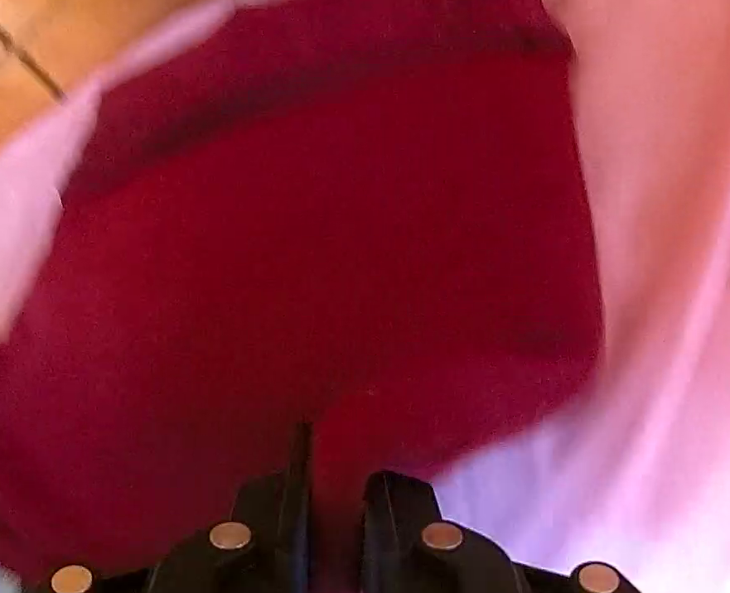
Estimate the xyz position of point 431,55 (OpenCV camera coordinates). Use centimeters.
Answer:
(4.2, -14.6, 28.4)

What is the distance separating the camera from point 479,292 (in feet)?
0.694

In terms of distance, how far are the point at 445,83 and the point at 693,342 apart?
0.629 feet

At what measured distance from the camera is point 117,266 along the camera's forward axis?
0.309 meters

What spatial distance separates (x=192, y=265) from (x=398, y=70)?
17.0 centimetres

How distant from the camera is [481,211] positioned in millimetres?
230

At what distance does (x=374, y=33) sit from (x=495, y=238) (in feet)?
0.595

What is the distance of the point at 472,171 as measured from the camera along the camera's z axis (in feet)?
0.793

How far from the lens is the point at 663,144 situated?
0.204m

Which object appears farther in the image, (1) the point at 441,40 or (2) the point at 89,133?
(2) the point at 89,133

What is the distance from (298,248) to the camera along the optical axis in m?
0.261

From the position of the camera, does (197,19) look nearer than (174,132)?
No

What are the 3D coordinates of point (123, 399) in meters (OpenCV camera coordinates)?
(-0.130, 0.056, 0.250)

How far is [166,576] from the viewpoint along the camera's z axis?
0.206ft

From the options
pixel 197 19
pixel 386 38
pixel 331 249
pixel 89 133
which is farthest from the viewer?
pixel 197 19

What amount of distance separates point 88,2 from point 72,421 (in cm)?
61.8

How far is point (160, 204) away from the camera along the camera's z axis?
0.321m

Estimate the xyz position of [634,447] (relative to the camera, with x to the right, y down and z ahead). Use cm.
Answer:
(9.3, 5.1, 15.2)

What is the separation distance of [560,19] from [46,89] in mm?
787

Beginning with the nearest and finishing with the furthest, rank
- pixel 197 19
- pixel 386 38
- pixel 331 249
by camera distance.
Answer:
pixel 331 249 → pixel 386 38 → pixel 197 19

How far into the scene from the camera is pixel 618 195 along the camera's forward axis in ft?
0.660

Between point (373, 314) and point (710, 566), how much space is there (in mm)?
173

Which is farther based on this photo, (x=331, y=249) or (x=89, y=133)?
(x=89, y=133)
